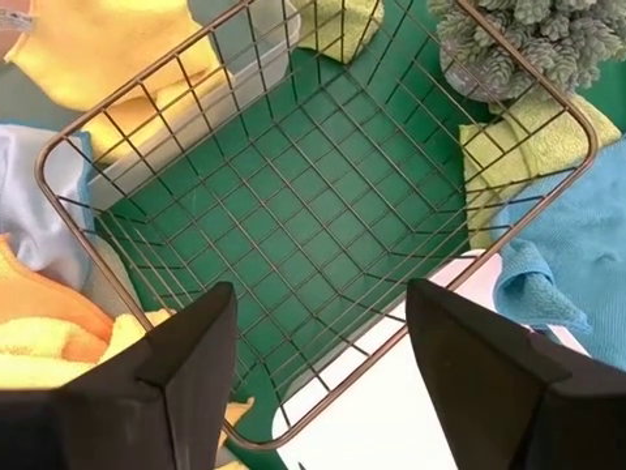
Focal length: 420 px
* **lateral correction for the yellow towel at (554, 149):** Right.
* **TCP lateral offset to the blue towel at (595, 259):** 24 cm right.
